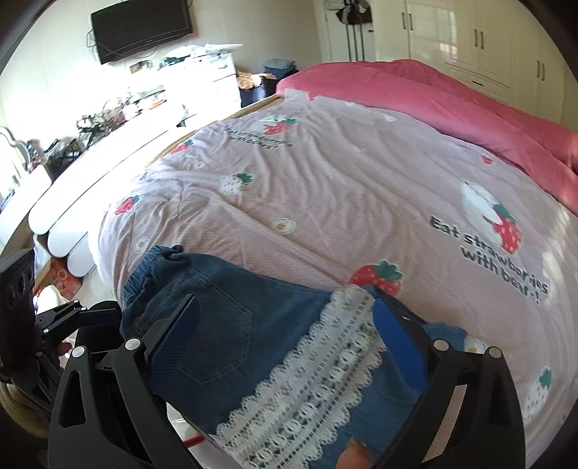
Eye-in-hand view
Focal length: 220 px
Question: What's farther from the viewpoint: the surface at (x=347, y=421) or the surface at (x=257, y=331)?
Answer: The surface at (x=257, y=331)

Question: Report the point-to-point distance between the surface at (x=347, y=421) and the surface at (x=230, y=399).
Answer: 4.2 in

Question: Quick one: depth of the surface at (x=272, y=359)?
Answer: 7.2 in

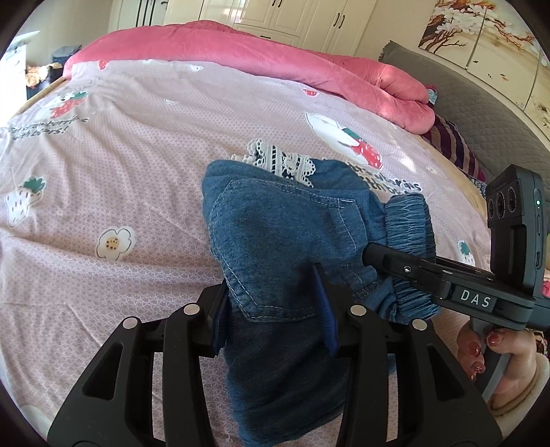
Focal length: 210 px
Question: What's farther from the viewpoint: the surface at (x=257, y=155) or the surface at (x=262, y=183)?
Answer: The surface at (x=257, y=155)

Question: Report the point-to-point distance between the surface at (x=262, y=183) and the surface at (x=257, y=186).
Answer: 0.2 in

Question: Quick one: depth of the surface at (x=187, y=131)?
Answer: 9.0 in

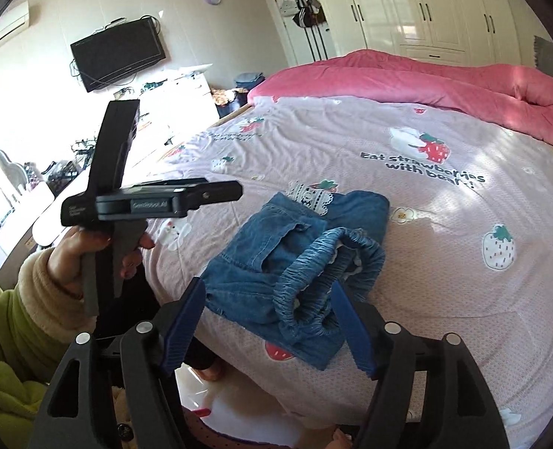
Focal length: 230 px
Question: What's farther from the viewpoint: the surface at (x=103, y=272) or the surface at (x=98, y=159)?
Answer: The surface at (x=103, y=272)

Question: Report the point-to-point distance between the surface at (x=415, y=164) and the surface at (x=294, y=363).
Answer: 15.0 in

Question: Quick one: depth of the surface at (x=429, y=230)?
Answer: 9.6 in

